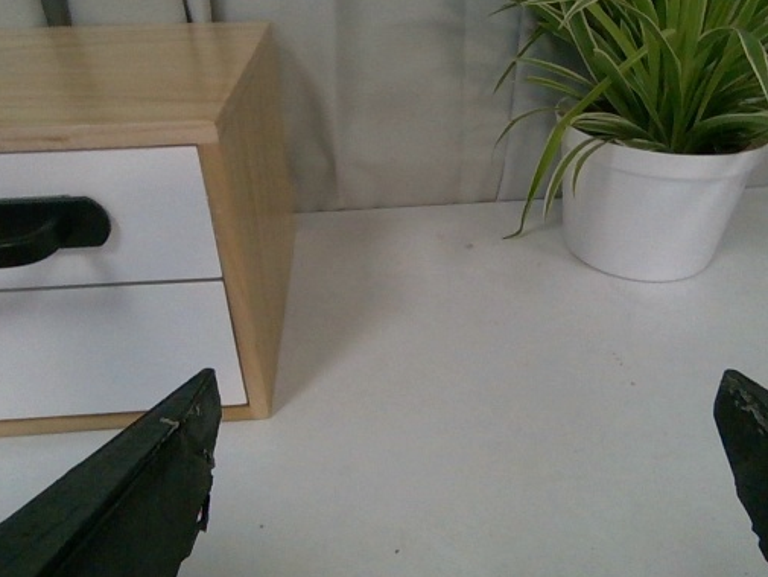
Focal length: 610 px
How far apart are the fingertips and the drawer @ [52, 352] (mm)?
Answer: 346
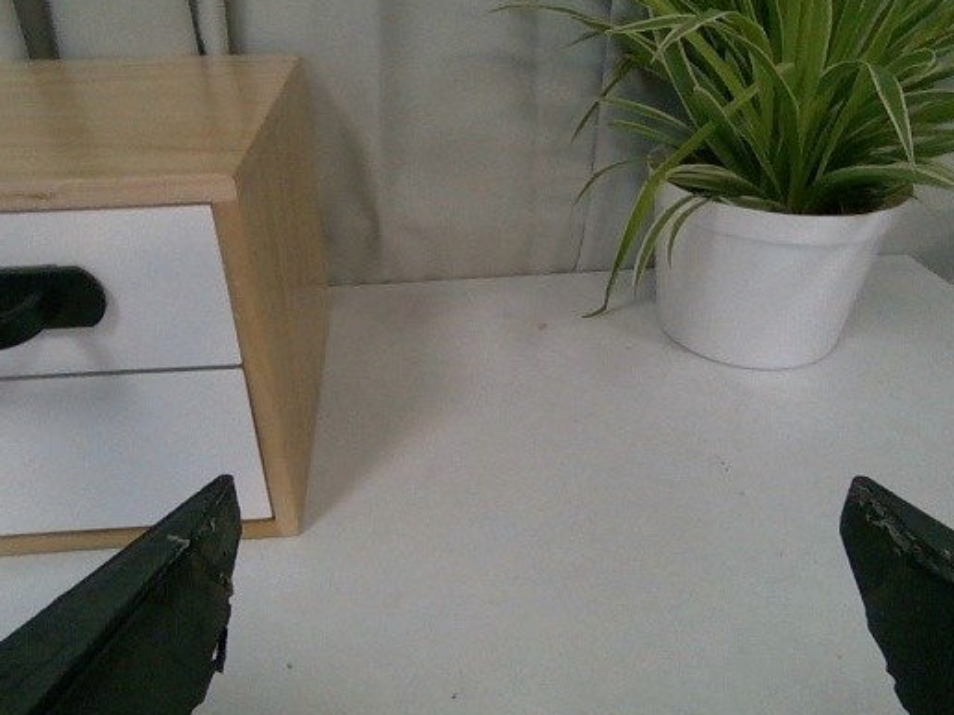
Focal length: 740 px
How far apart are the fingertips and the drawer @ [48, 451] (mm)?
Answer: 340
